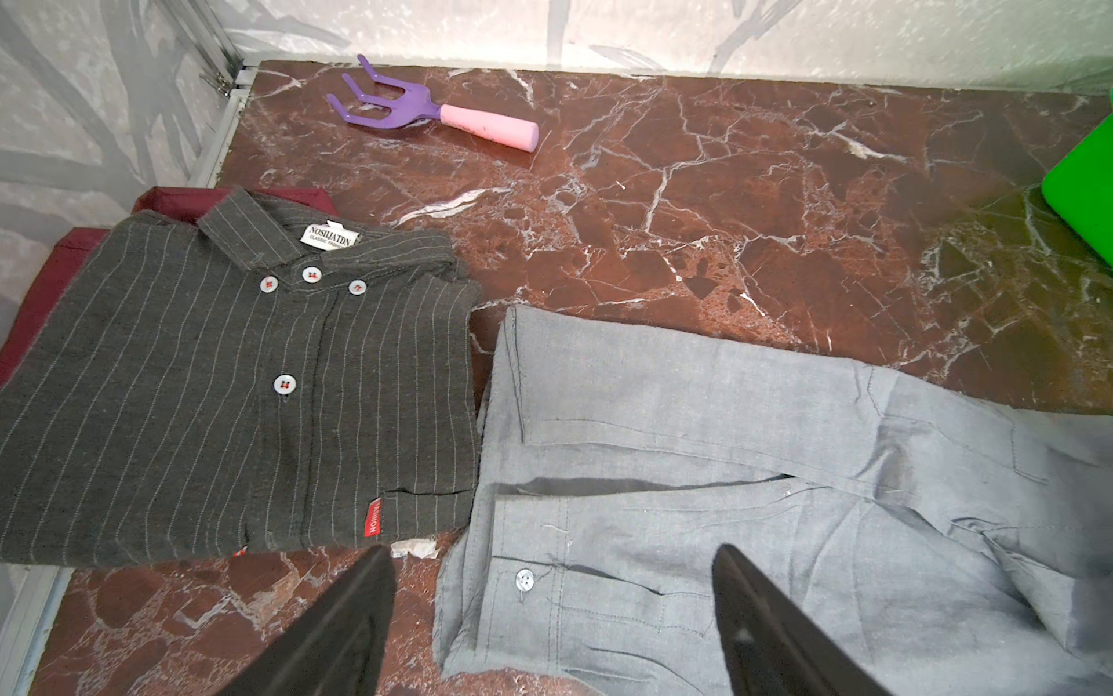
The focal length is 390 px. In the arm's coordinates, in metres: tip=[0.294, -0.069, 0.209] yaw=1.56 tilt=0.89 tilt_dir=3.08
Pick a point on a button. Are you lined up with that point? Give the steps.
Button: at (523, 580)
Spot straight below the gripper: (535, 548)
Gap right in the picture ≈ -0.008 m
Gap up in the picture ≈ -0.017 m
Picture right, in the arm's axes = (cos(yaw), sin(yaw)) = (cos(1.56), sin(1.56)) = (0.011, 1.000)
Picture up, in the arm's axes = (-sin(yaw), cos(yaw)) = (-1.000, 0.011)
Move = gap right × picture right + gap up × picture up = -0.008 × (0.011, 1.000) + (-0.017) × (-1.000, 0.011) = (0.017, -0.008) m
Goal = tip + move = (0.294, -0.069) + (0.017, -0.008) = (0.311, -0.077) m
Length of the move = √(0.017² + (-0.008)²) = 0.019 m
Lined up (within 0.02 m)? 0.019 < 0.02, so yes
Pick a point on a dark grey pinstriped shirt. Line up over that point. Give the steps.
Dark grey pinstriped shirt: at (229, 391)
Spot straight below the gripper: (535, 548)
Gap right in the picture ≈ -0.190 m
Gap up in the picture ≈ 0.086 m
Picture right, in the arm's axes = (cos(yaw), sin(yaw)) = (cos(1.56), sin(1.56)) = (0.011, 1.000)
Picture up, in the arm's axes = (-sin(yaw), cos(yaw)) = (-1.000, 0.011)
Move = gap right × picture right + gap up × picture up = -0.190 × (0.011, 1.000) + 0.086 × (-1.000, 0.011) = (-0.088, -0.189) m
Goal = tip + move = (0.294, -0.069) + (-0.088, -0.189) = (0.206, -0.258) m
Length of the move = √((-0.088)² + (-0.189)²) = 0.208 m
Lined up before the move (within 0.02 m)? 0.208 ≥ 0.02, so no
